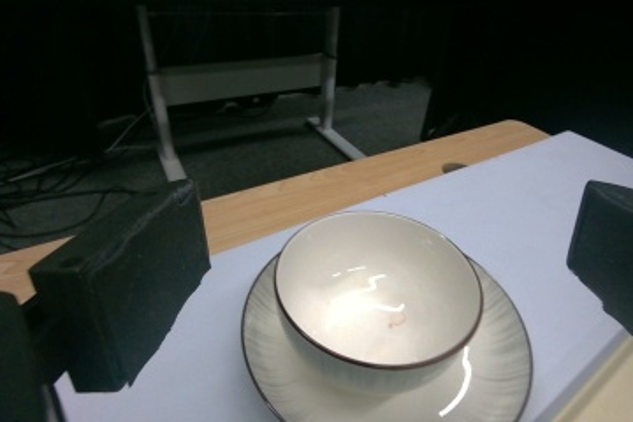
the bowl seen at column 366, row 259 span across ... 114 mm
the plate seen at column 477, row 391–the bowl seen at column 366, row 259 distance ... 106 mm
